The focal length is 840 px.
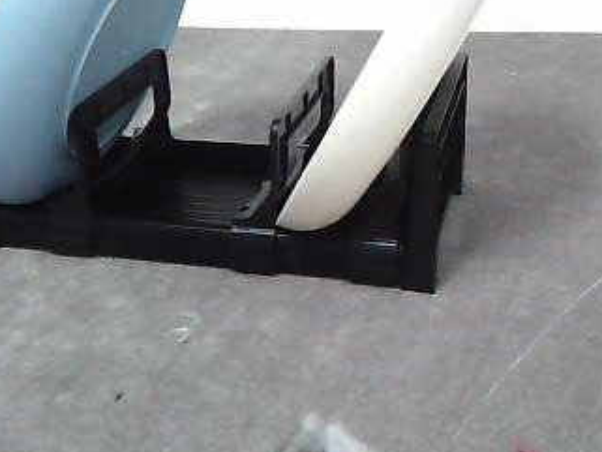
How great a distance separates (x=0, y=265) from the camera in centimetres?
43.7

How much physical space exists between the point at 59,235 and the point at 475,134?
26.9 centimetres

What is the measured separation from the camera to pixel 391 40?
1.040ft

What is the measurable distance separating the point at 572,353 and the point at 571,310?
3.2 cm

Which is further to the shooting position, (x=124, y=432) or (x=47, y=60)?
(x=47, y=60)

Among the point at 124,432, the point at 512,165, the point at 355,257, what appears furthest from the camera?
the point at 512,165

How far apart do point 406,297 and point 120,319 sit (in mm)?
132

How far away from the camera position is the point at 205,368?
35.3 cm

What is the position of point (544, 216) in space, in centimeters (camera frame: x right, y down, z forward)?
(13.0, -0.5, 45.0)

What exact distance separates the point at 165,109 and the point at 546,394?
28.9 centimetres

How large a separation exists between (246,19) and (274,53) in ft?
0.30

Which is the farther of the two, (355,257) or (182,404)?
(355,257)

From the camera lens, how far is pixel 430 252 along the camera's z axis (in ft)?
1.27

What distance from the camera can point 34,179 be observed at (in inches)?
16.41

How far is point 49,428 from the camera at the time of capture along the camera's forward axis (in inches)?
12.82

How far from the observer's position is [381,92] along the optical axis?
0.32m

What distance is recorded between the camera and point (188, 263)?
427 mm

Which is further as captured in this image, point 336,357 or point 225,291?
point 225,291

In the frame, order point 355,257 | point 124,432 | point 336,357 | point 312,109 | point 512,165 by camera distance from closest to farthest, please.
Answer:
point 124,432
point 336,357
point 355,257
point 312,109
point 512,165

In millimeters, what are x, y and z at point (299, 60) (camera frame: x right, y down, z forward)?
(-1, -134, 699)

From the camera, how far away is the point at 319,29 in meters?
0.77

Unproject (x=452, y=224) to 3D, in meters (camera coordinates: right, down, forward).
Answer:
(0.081, -0.001, 0.448)

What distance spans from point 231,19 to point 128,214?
378 millimetres
